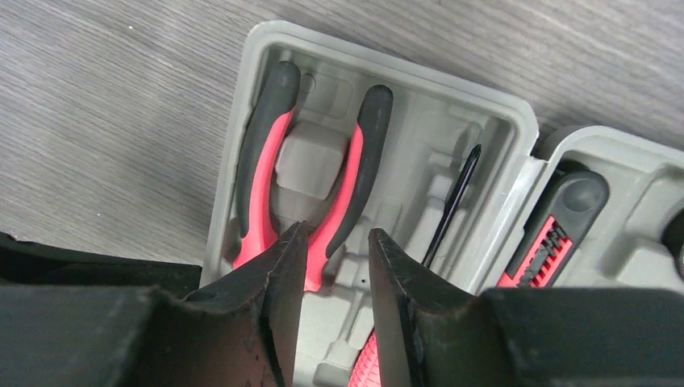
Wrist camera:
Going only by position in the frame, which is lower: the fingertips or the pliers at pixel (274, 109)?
In the frame, the fingertips appear lower than the pliers at pixel (274, 109).
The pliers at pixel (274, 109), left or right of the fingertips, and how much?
Roughly 0.025 m left for the pliers at pixel (274, 109).
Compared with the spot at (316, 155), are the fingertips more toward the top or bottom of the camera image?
The fingertips are closer to the bottom edge than the spot at (316, 155).
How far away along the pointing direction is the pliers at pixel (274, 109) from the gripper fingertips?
The pliers at pixel (274, 109) is 0.035 m ahead.
